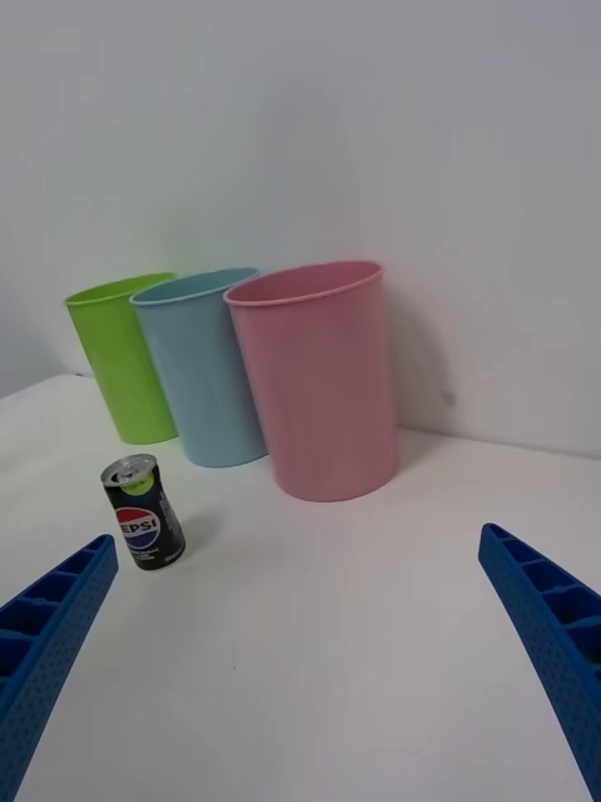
Teleop here, how wide is the can so I can set the jaws?
Close to 1.9in.
I'd like the real length of the can, please.
around 4.4in
Can you tell how far the pink bin is from the camera?
Around 18.2in.
